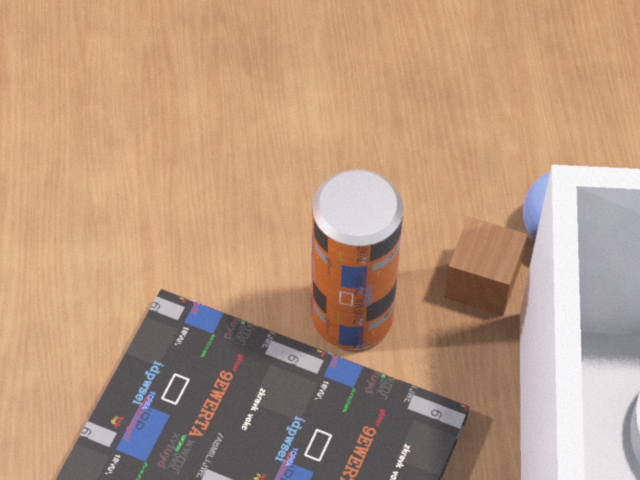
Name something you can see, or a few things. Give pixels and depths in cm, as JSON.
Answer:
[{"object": "block", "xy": [485, 265], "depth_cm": 109.7}]

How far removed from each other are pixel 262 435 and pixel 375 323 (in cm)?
9.9

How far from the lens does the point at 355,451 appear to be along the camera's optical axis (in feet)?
3.457

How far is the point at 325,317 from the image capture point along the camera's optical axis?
3.552ft

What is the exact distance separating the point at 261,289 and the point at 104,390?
0.122 metres

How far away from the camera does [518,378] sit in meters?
1.100

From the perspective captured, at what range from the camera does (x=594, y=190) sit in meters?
0.976

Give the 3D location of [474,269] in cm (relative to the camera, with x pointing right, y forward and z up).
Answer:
(9.7, 109.5, -1.9)

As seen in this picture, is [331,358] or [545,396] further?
[331,358]

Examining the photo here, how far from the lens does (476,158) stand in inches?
46.79

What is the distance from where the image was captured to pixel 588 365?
1102 mm

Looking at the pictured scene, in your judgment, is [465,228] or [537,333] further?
[465,228]

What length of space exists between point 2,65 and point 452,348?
15.02 inches

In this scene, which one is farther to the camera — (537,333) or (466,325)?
(466,325)

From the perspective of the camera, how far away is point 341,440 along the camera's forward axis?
41.64 inches

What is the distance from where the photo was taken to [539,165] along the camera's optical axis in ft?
3.891

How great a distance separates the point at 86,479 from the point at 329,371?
163 mm

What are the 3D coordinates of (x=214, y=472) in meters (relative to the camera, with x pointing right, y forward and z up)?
(-0.063, 1.046, -0.140)
